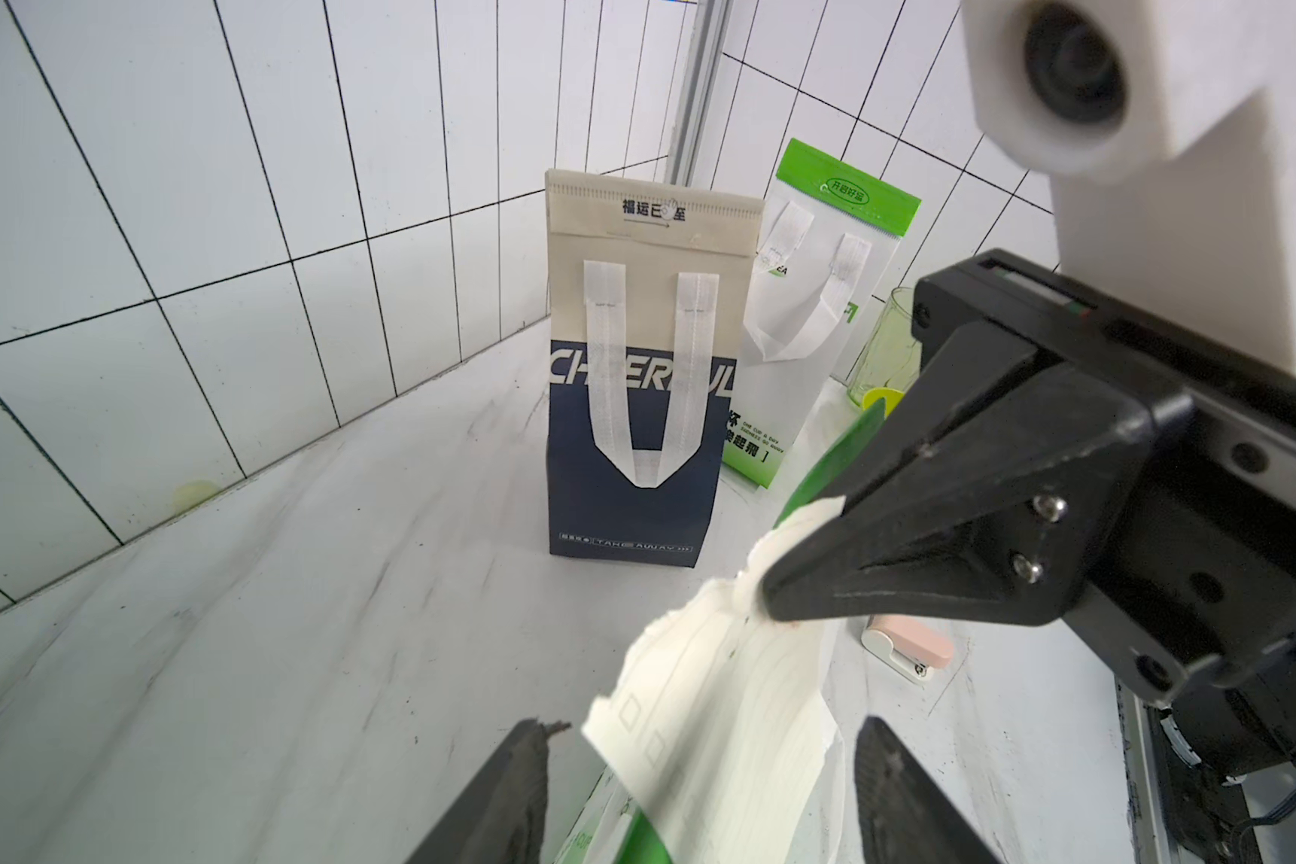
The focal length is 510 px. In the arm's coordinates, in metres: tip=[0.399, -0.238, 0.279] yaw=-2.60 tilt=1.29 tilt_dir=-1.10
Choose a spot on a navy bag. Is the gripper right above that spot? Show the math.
Navy bag: at (631, 437)
Going straight down, the gripper lands at: (673, 767)
Offset right in the picture ≈ -0.007 m
Offset up in the picture ≈ 0.215 m
Picture right, in the arm's axes = (cos(yaw), sin(yaw)) = (cos(-2.60), sin(-2.60)) = (-0.857, -0.516)
Picture up, in the arm's axes = (-sin(yaw), cos(yaw)) = (0.516, -0.857)
Move = offset right × picture right + offset up × picture up = -0.007 × (-0.857, -0.516) + 0.215 × (0.516, -0.857) = (0.117, -0.181) m
Goal = tip + move = (0.399, -0.238) + (0.117, -0.181) = (0.516, -0.419) m
Length of the move = √(0.117² + (-0.181)²) = 0.216 m
Lined up (within 0.02 m)? 0.216 ≥ 0.02, so no
